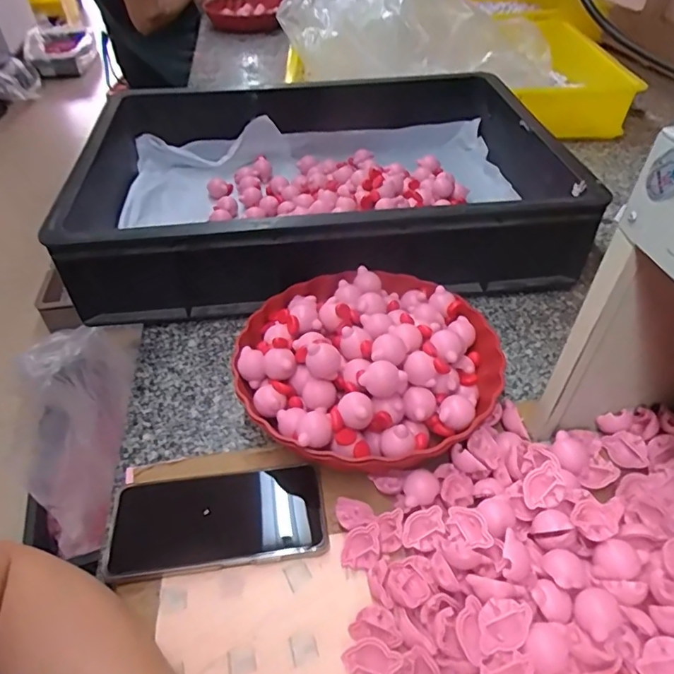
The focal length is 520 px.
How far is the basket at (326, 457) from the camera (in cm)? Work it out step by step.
Endpoints: (232, 371), (504, 371)
Real size: about 25.3 cm
Size in the image = 504 - 232 = 272 px
Depth = focal length * real size / size in the image = 520 * 25.3 / 272 = 48.4 cm
